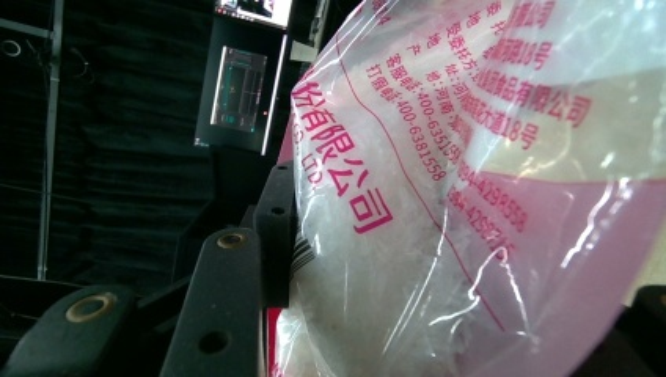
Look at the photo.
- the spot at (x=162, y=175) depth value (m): 2.253
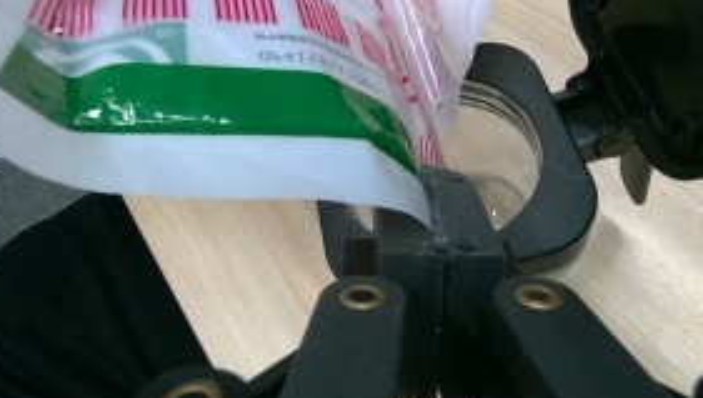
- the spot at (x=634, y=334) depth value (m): 0.196
